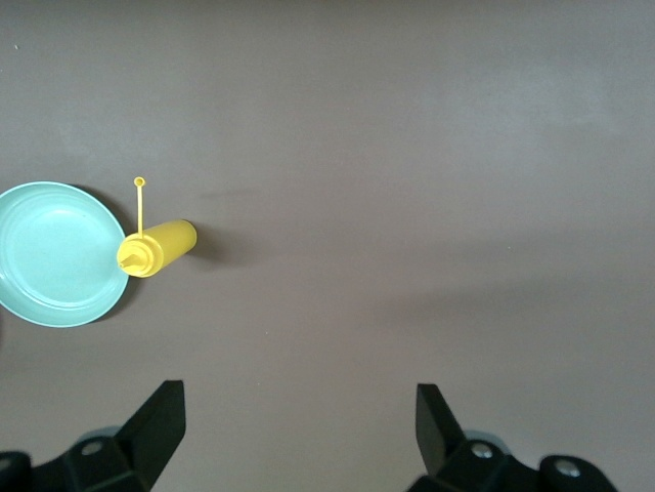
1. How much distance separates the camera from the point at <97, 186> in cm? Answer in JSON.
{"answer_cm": 53.7}
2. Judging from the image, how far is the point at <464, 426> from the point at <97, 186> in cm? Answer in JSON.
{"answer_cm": 65.7}
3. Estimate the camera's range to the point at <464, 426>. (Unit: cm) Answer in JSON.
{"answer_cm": 63.3}
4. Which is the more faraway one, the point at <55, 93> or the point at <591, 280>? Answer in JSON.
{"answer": "point at <591, 280>"}
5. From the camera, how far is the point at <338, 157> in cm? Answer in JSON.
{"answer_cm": 54.9}
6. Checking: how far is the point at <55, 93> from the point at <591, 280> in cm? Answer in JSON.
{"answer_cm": 80.6}
